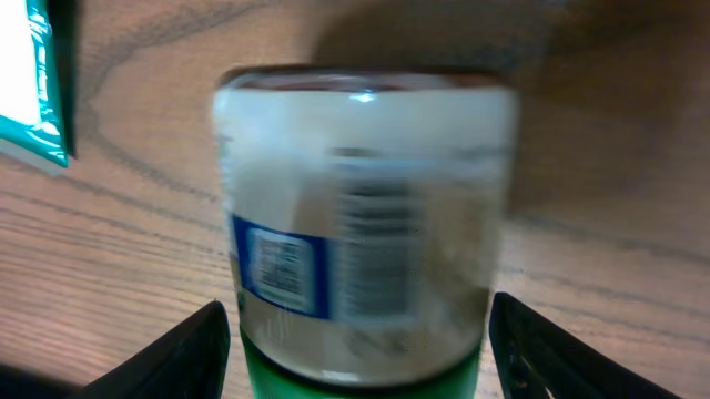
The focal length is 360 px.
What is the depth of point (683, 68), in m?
0.095
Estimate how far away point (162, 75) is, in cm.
13.2
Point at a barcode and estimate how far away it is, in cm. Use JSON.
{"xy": [378, 206], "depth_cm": 6.9}
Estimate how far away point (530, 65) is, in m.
0.104
